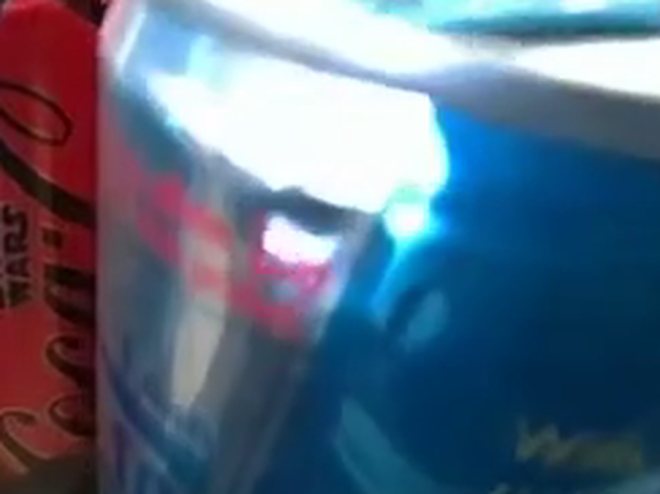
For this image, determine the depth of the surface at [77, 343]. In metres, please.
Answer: About 0.160 metres
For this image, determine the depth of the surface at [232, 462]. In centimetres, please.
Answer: About 6.6 centimetres
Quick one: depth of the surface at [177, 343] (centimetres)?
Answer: About 6.7 centimetres
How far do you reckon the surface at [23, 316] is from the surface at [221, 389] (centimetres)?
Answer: About 10.1 centimetres
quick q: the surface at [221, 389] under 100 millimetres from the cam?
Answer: Yes
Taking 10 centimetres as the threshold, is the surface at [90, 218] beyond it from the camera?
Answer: Yes
